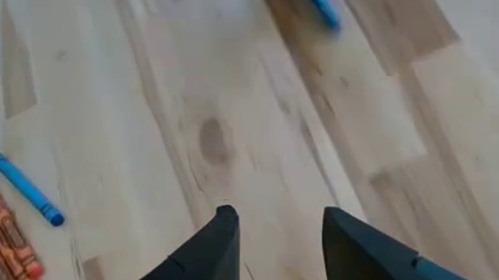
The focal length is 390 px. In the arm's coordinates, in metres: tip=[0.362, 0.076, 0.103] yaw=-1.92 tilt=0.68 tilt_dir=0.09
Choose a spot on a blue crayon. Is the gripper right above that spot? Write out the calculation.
Blue crayon: at (12, 174)
Spot straight below the gripper: (334, 237)
Gap right in the image ≈ -0.223 m
Gap up in the image ≈ 0.045 m
Image right, in the arm's axes = (cos(yaw), sin(yaw)) = (cos(-1.92), sin(-1.92)) = (-0.342, -0.940)
Image up, in the arm's axes = (-sin(yaw), cos(yaw)) = (0.940, -0.342)
Move = gap right * image right + gap up * image up = -0.223 * (-0.342, -0.940) + 0.045 * (0.940, -0.342) = (0.119, 0.194) m
Target = tip + move = (0.362, 0.076) + (0.119, 0.194) = (0.481, 0.270) m
Distance to move = sqrt(0.119^2 + 0.194^2) = 0.228 m
Lined up (within 0.02 m)? 0.228 >= 0.02, so no
